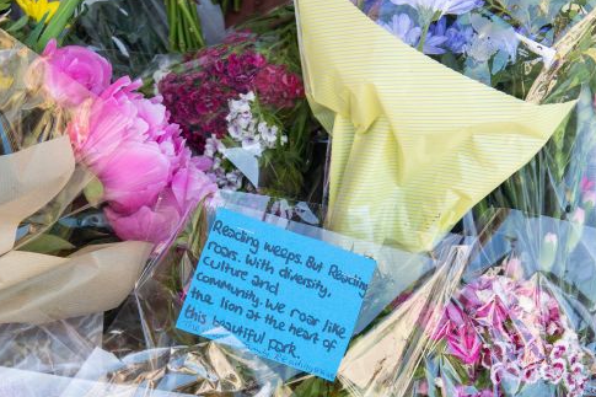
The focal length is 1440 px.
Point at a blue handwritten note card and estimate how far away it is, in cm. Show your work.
Position in the image: (275, 293)
Edges: (197, 268), (356, 320)
Size in pixels = √((356 - 197)² + (320 - 268)²) = 167 px
Actual size ≈ 12.2 cm
Distance = focal length · actual size / size in pixels = 1440 · 12.2 / 167 = 105.2 cm
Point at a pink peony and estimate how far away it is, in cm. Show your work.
Position in the image: (127, 145)
Edges: (105, 89), (149, 204)
Size in pixels = √((149 - 105)² + (204 - 89)²) = 123 px
Actual size ≈ 9.4 cm
Distance = focal length · actual size / size in pixels = 1440 · 9.4 / 123 = 110.0 cm
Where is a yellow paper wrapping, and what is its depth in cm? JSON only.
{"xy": [404, 124], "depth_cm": 106.1}
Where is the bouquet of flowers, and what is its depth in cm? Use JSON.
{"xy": [497, 376], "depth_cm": 106.7}
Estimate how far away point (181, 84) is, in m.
1.215
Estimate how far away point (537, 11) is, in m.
1.075
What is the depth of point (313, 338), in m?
1.039
